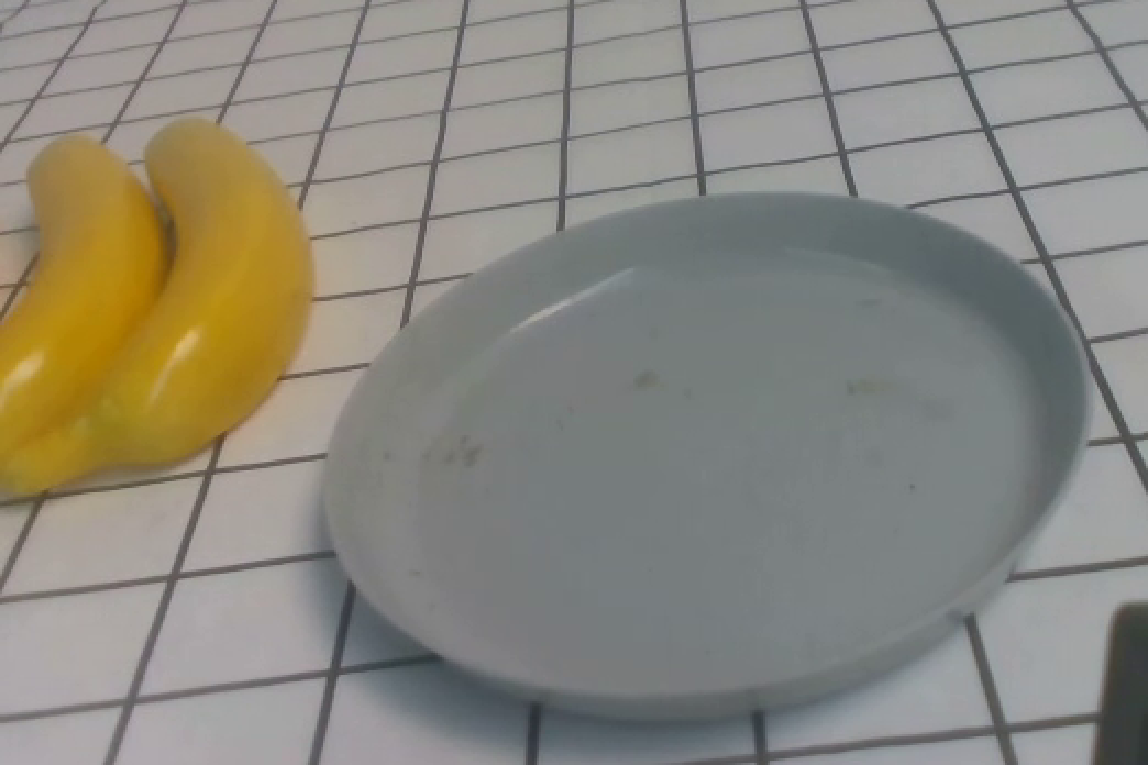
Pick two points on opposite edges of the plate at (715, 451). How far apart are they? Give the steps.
Physical size ≈ 19.1 cm
Edge pixels: (327, 518), (1087, 396)
Apparent size = √((1087 − 327)² + (518 − 396)²) = 770 px
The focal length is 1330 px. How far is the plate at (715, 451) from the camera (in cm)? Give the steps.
Distance = focal length × physical size / apparent size = 1330 × 19.1 / 770 = 33.0 cm
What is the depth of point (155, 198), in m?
0.49
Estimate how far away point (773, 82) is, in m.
0.51
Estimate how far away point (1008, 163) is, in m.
0.44
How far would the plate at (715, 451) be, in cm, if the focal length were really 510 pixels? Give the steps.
Distance = focal length × physical size / apparent size = 510 × 19.1 / 770 = 12.7 cm
